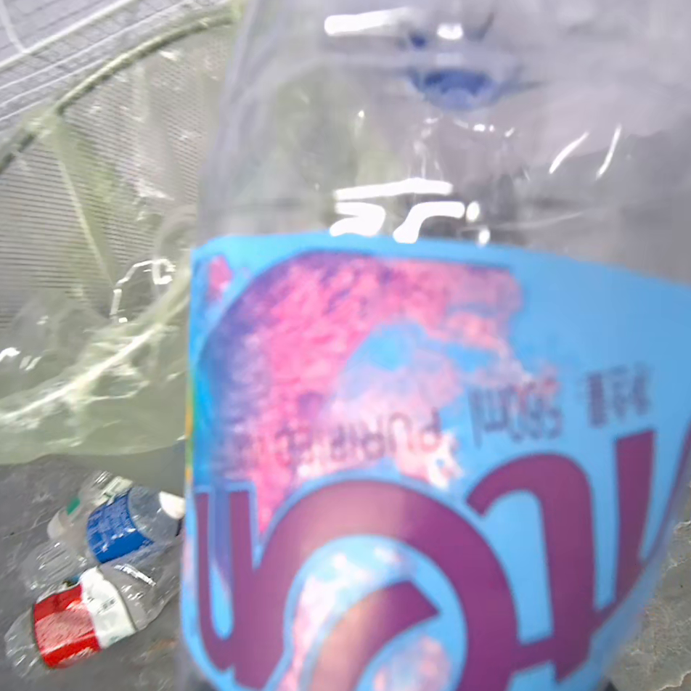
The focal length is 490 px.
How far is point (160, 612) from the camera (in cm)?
45.0
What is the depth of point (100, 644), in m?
0.403
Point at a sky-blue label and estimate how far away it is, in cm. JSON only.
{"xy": [115, 538], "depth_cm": 43.4}
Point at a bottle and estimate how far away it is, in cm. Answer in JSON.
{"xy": [120, 595], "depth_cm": 41.8}
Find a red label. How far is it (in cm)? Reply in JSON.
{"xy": [67, 641], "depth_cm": 39.3}
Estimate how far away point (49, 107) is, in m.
0.321
